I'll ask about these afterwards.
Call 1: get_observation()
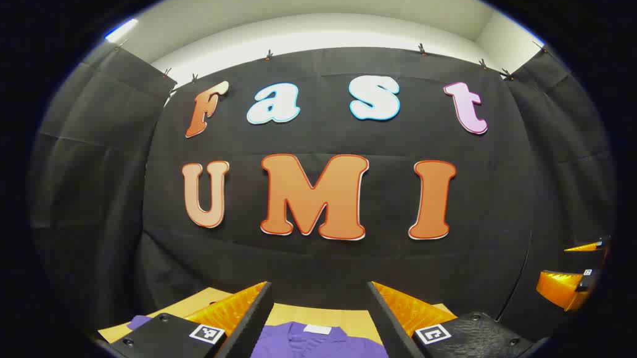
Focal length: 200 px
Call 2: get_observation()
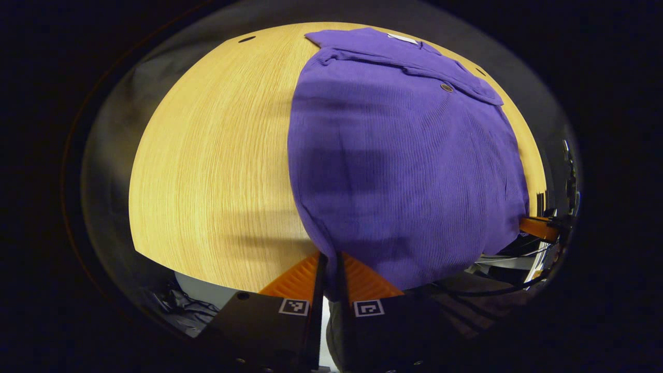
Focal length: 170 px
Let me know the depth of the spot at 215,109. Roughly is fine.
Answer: 0.18 m
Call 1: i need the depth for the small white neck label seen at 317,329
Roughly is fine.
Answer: 0.51 m
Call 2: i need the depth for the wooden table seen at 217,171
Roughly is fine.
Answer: 0.16 m
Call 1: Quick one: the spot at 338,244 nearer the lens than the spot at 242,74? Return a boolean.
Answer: True
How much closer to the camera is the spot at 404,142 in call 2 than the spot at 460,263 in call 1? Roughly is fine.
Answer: 0.41 m
